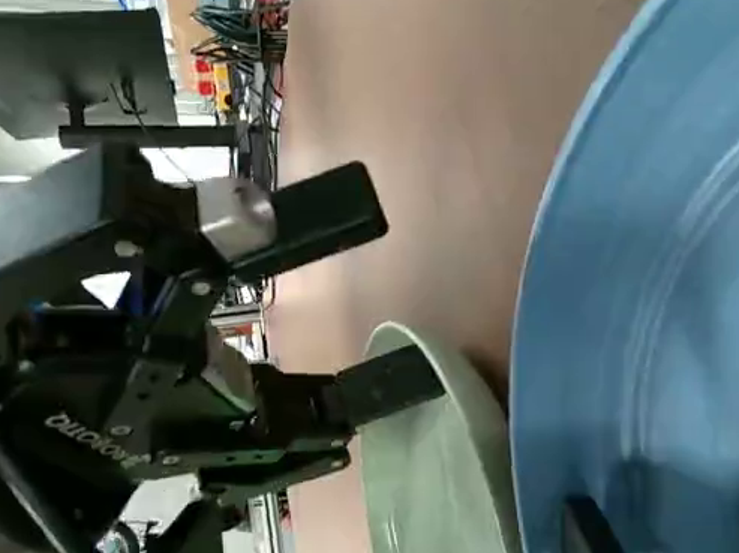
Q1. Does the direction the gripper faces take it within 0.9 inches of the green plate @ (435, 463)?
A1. No

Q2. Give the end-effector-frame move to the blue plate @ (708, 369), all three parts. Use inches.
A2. Right 2.6 inches; up 1.8 inches; back 1.3 inches

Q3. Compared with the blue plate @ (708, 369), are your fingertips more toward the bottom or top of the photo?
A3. Bottom

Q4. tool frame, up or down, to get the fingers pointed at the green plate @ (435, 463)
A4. Down

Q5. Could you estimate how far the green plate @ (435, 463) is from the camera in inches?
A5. ~10.8 inches

